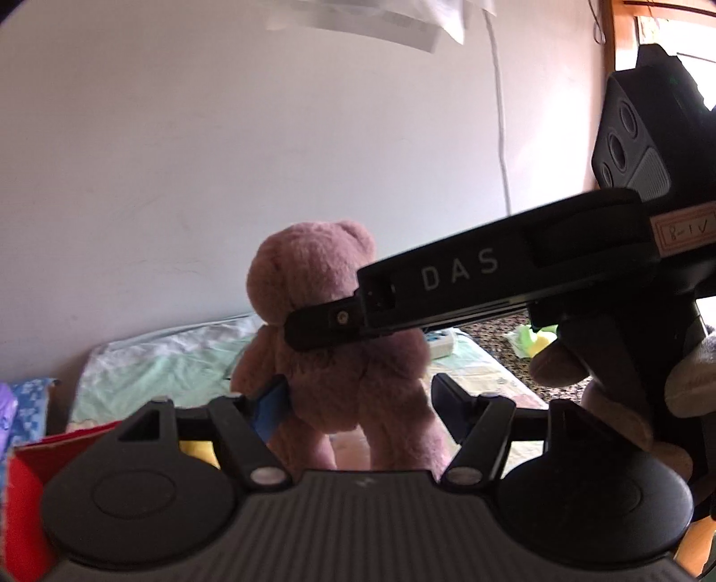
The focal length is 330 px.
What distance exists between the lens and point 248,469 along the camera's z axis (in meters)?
0.060

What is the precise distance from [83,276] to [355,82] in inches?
25.96

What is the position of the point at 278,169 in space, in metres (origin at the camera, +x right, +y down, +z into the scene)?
(-0.172, -0.246, 0.584)

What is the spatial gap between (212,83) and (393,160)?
16.11 inches

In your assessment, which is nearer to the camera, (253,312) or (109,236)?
(109,236)

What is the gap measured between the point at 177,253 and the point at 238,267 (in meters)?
0.128

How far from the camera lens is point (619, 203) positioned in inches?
2.42

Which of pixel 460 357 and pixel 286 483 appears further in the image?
pixel 460 357

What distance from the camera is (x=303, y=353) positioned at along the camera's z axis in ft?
0.475

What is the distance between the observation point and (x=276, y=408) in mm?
121

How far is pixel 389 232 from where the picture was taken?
761mm

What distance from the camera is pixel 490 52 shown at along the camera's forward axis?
63.7cm

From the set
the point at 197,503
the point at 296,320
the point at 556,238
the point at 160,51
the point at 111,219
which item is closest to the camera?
the point at 197,503

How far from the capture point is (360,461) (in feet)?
0.841

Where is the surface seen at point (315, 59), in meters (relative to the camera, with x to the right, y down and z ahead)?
(-0.101, -0.450, 0.504)

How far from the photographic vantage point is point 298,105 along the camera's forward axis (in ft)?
1.771

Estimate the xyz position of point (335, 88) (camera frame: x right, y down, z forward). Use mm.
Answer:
(-65, -406, 552)

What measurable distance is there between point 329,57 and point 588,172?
108.2 cm

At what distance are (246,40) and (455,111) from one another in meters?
0.494

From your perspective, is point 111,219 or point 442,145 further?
point 442,145

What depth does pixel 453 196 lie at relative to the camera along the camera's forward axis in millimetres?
801

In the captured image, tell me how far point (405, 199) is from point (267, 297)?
645mm

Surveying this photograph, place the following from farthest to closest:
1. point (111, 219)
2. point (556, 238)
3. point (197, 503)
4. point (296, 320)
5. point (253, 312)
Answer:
point (253, 312), point (111, 219), point (296, 320), point (556, 238), point (197, 503)
